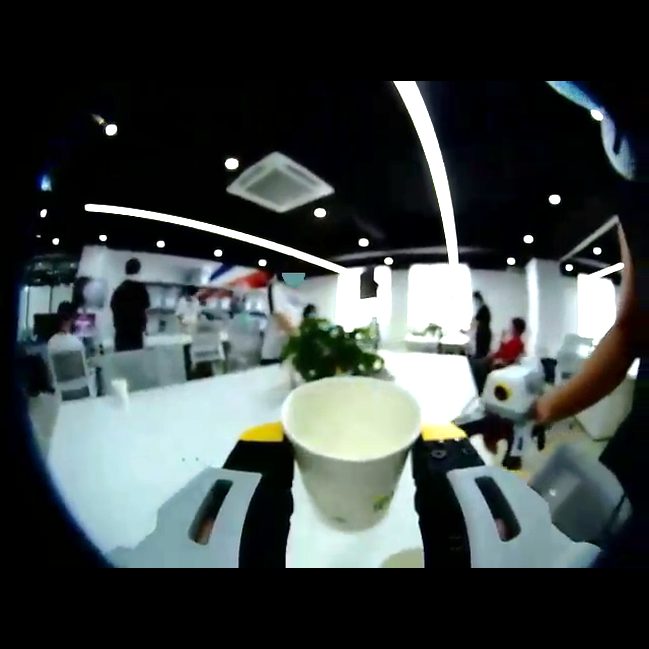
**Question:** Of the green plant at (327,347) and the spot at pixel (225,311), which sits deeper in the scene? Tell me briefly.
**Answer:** Farther: the spot at pixel (225,311)

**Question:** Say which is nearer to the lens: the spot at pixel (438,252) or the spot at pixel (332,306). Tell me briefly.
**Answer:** The spot at pixel (438,252), by the look of it.

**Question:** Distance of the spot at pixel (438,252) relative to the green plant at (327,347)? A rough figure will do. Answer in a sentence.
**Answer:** They're about 4.5 m apart.

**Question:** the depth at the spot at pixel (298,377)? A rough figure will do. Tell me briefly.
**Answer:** Roughly 0.9 m.

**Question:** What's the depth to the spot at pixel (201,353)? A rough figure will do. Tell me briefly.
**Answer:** Approximately 2.3 m.

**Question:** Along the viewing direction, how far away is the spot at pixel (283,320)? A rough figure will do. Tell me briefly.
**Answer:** Roughly 1.4 m.

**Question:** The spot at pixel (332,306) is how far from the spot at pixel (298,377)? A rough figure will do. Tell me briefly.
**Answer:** Looks like 5.5 m.

